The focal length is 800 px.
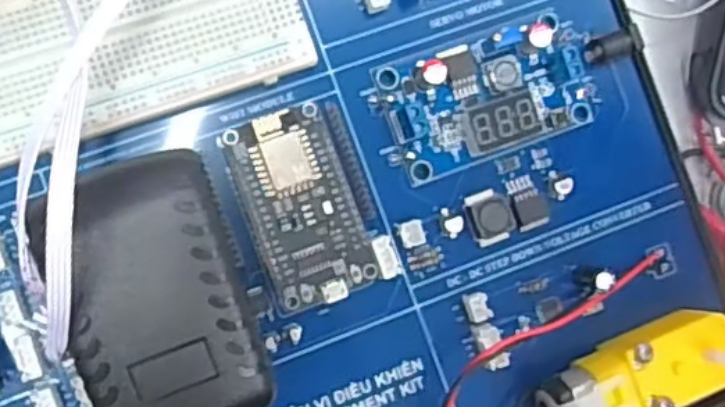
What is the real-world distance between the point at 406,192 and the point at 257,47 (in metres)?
0.065

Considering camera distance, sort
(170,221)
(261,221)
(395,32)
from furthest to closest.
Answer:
(395,32) > (261,221) > (170,221)

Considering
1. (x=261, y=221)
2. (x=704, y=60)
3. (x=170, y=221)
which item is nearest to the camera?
(x=170, y=221)

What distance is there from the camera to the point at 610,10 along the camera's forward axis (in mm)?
274

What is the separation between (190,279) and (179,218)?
17mm

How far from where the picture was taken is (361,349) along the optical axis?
0.257m

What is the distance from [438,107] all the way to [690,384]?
116 mm

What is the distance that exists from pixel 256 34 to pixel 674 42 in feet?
0.565

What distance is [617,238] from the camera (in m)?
0.273

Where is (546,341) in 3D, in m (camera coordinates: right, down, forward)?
(0.062, 0.047, 0.277)

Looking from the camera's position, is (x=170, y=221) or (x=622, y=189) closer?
(x=170, y=221)

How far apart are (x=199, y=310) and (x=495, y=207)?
0.100 meters

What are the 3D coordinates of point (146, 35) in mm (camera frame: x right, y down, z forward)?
(-65, -51, 238)

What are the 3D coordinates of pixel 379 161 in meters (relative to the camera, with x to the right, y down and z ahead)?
(0.005, -0.013, 0.258)

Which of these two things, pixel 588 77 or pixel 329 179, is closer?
pixel 329 179

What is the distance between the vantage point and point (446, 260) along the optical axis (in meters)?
0.262

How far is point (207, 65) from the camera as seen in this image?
24.1cm

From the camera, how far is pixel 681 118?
1.044 feet

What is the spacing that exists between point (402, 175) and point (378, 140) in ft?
0.044

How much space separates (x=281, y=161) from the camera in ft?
0.784

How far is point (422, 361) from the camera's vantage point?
0.851ft

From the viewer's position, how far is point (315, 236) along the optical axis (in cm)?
24.1
